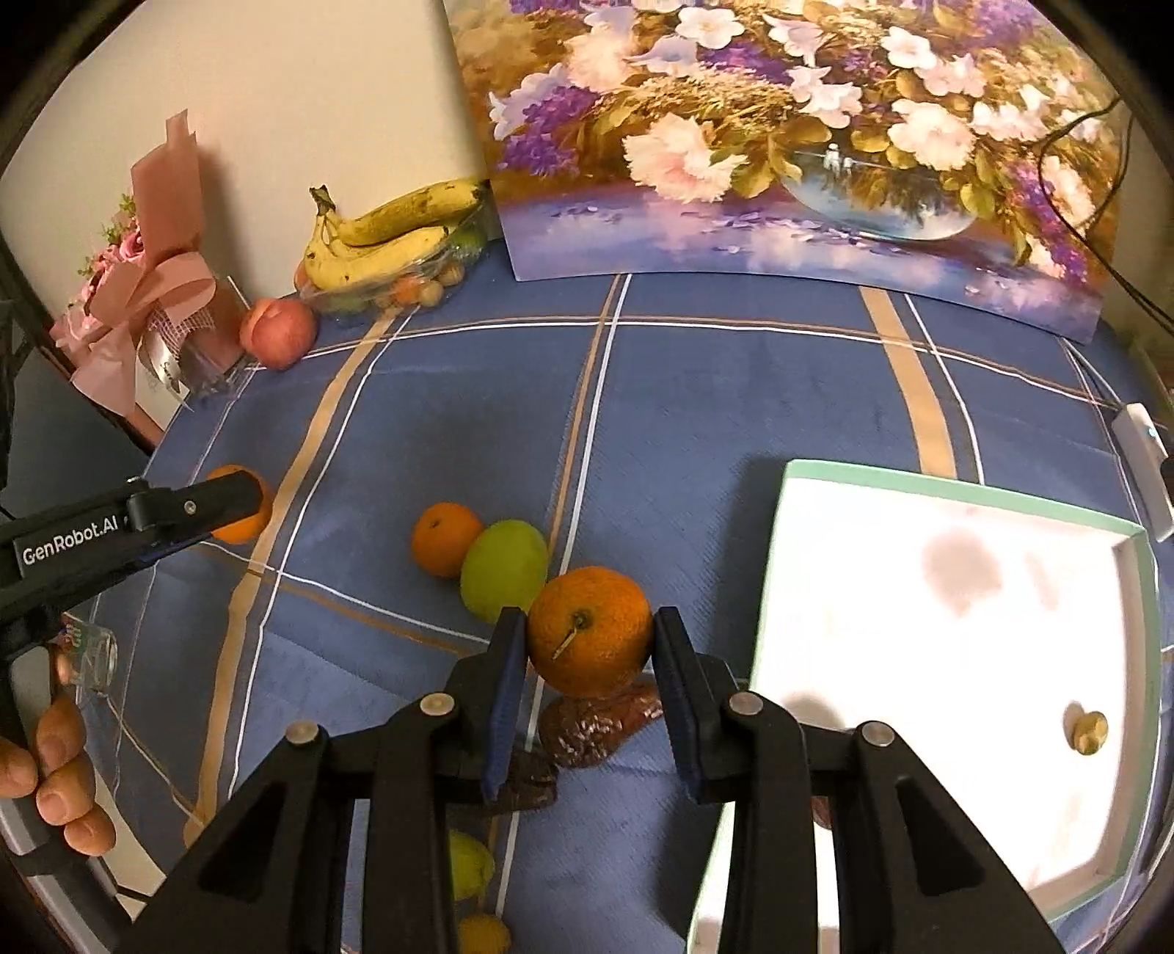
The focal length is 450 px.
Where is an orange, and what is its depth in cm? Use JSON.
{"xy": [588, 630], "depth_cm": 11.1}
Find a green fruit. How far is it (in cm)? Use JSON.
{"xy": [503, 571], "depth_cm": 19.2}
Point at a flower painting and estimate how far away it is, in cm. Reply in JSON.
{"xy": [662, 160], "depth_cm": 25.0}
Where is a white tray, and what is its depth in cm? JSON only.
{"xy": [955, 614], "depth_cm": 16.0}
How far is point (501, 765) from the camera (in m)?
0.07
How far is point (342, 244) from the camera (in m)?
0.36
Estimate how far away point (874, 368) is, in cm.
23.3
